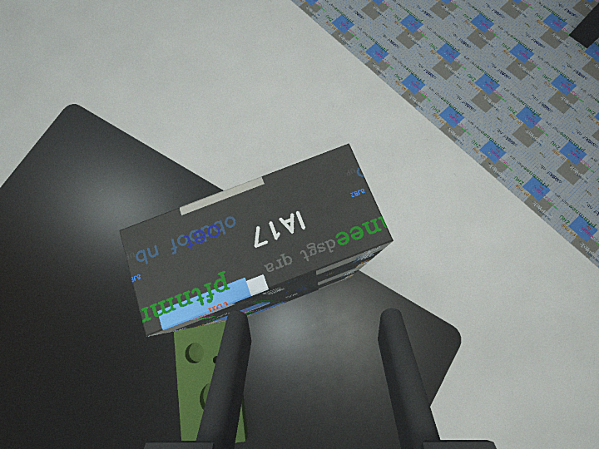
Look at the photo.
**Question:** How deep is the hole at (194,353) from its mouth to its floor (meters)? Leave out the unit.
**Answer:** 0.012

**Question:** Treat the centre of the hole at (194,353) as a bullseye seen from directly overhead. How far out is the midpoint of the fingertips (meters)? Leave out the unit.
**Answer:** 0.151

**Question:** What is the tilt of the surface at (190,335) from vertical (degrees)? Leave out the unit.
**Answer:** 90

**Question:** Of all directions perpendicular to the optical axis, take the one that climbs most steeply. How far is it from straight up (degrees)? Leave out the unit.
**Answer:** 77

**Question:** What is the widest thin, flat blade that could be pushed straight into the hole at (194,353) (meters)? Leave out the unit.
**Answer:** 0.022

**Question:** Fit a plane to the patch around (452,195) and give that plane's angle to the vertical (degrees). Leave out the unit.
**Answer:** 90

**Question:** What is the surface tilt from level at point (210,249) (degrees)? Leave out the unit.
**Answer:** 0

